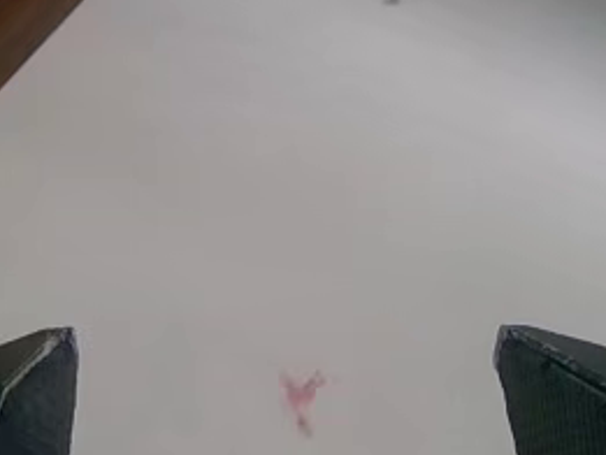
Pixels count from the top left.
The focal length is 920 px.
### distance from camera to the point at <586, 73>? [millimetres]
The camera sees the point at <586, 73> at a depth of 331 millimetres.

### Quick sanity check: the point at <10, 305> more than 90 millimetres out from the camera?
yes

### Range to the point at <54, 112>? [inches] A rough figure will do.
From where the picture was taken, the point at <54, 112> is about 11 inches away.

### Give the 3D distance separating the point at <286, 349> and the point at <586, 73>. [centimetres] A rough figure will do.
The Euclidean distance from the point at <286, 349> to the point at <586, 73> measures 18 centimetres.

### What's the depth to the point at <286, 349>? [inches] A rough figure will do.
From the lens, the point at <286, 349> is about 8 inches away.

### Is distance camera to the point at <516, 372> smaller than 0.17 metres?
yes

